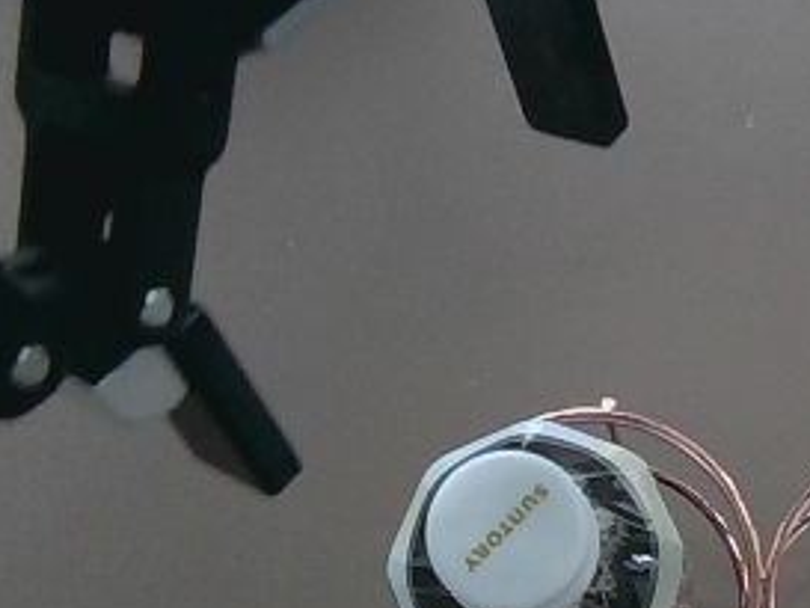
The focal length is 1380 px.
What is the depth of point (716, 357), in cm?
49.9
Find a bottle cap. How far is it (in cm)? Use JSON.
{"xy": [508, 523], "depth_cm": 28.2}
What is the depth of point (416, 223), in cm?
51.4
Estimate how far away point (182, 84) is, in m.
0.17
